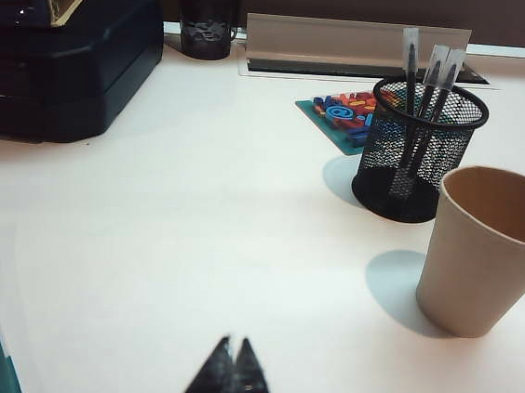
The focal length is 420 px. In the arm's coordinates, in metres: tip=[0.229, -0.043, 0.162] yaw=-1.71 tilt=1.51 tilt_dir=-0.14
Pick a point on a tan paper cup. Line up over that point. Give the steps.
Tan paper cup: pixel (494, 247)
Spot straight below the gripper: below the image
Offset right in the image ≈ 0.127 m
Offset up in the image ≈ 0.113 m
Image right, in the arm's axes = (cos(yaw), sin(yaw)) = (cos(-1.71), sin(-1.71)) = (-0.139, -0.990)
Image up, in the arm's axes = (-sin(yaw), cos(yaw)) = (0.990, -0.139)
Move = offset right × image right + offset up × image up = 0.127 × (-0.139, -0.990) + 0.113 × (0.990, -0.139) = (0.094, -0.141) m
Goal = tip + move = (0.229, -0.043) + (0.094, -0.141) = (0.323, -0.184) m
Distance to move = √(0.094² + (-0.141)²) = 0.169 m
Lined up to begin with (within 0.02 m)? 0.169 ≥ 0.02, so no
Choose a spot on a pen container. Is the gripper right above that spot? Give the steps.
Pen container: pixel (419, 153)
Spot straight below the gripper: below the image
Offset right in the image ≈ 0.122 m
Offset up in the image ≈ 0.232 m
Image right, in the arm's axes = (cos(yaw), sin(yaw)) = (cos(-1.71), sin(-1.71)) = (-0.139, -0.990)
Image up, in the arm's axes = (-sin(yaw), cos(yaw)) = (0.990, -0.139)
Move = offset right × image right + offset up × image up = 0.122 × (-0.139, -0.990) + 0.232 × (0.990, -0.139) = (0.213, -0.153) m
Goal = tip + move = (0.229, -0.043) + (0.213, -0.153) = (0.442, -0.196) m
Distance to move = √(0.213² + (-0.153)²) = 0.262 m
Lined up (within 0.02 m)? 0.262 ≥ 0.02, so no
